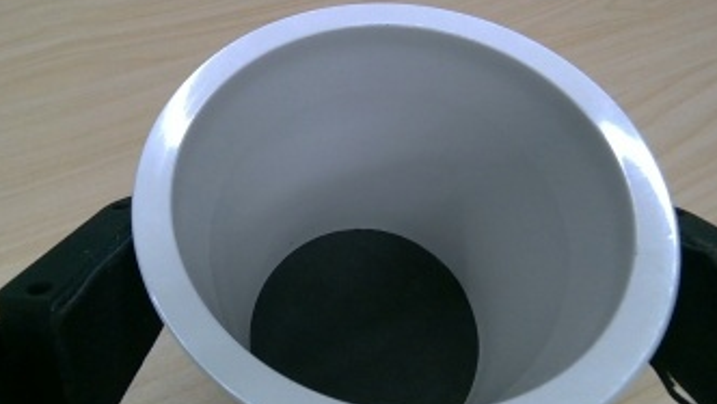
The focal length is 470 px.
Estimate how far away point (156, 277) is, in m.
0.063
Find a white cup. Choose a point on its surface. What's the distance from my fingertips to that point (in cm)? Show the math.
Where the fingertips would meet: pixel (385, 221), depth: about 11.4 cm
White cup: pixel (391, 119), depth: about 9.9 cm
Ahead = object depth - fingertip depth = 9.9 - 11.4 = -1.5 cm
Right of the fingertips: about 0.0 cm
Down from the fingertips: about -2.2 cm
Total distance = sqrt(ahead^2 + right^2 + down^2) = sqrt((-1.5)^2 + 0.0^2 + (-2.2)^2) = 2.7 cm
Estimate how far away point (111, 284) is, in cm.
6.9
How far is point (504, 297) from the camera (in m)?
0.099
